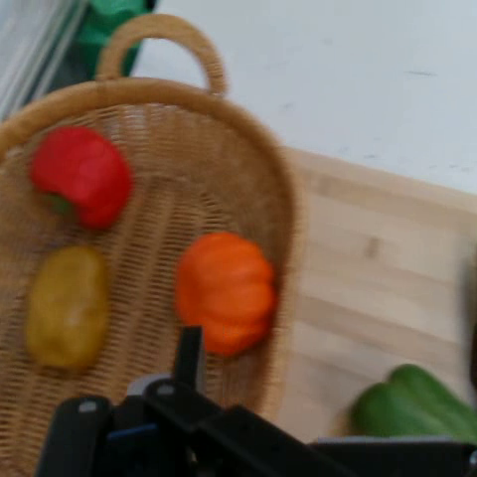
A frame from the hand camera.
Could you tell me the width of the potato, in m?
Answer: ~0.055 m
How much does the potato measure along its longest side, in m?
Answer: ~0.086 m
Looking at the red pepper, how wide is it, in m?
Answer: ~0.078 m
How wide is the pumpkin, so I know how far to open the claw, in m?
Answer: ~0.070 m
